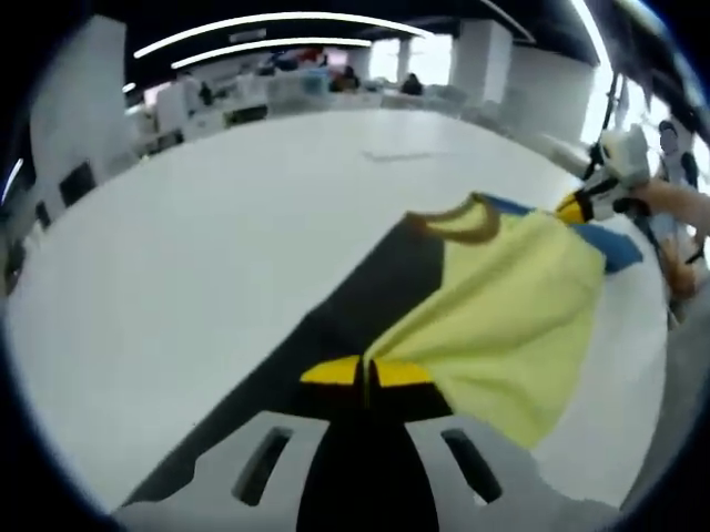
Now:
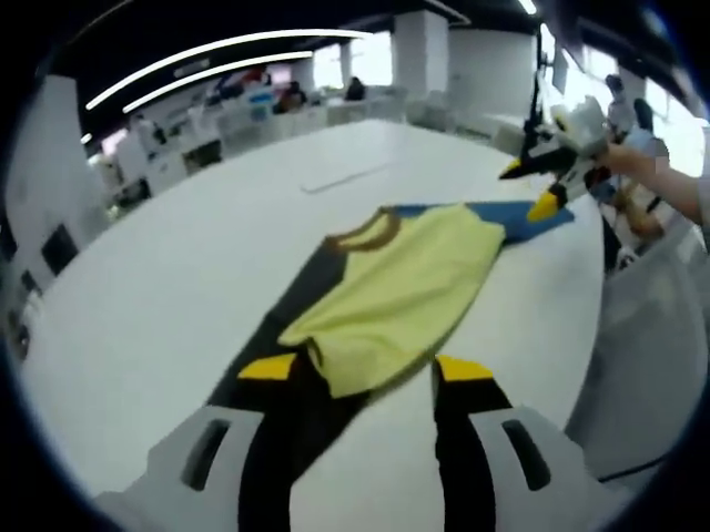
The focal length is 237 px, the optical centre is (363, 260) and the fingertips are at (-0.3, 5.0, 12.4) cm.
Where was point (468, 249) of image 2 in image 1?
[581, 273]
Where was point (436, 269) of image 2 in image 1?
[553, 290]
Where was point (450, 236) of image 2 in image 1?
[561, 251]
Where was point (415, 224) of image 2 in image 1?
[520, 225]
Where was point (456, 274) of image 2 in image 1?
[573, 301]
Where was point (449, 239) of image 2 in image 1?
[561, 255]
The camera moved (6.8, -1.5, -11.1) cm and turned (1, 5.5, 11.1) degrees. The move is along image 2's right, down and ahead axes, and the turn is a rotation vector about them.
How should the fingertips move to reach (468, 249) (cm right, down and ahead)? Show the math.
In image 1: (581, 273)
Lens distortion: too large to triangulate
Depth ≈ 31.1 cm
Right of the camera ≈ 14.9 cm
Down from the camera ≈ -1.5 cm
From the fingertips = (right, down, depth) - fingertips = (14.9, -1.5, 31.1) - (-0.3, 5.0, 12.4) = (15.2, -6.5, 18.7) cm
Between the fingers? no
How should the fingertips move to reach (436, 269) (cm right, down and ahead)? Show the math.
In image 1: (553, 290)
Lens distortion: too large to triangulate
Depth ≈ 29.2 cm
Right of the camera ≈ 9.3 cm
Down from the camera ≈ 1.2 cm
From the fingertips = (right, down, depth) - fingertips = (9.3, 1.2, 29.2) - (-0.3, 5.0, 12.4) = (9.6, -3.8, 16.8) cm
Between the fingers? no
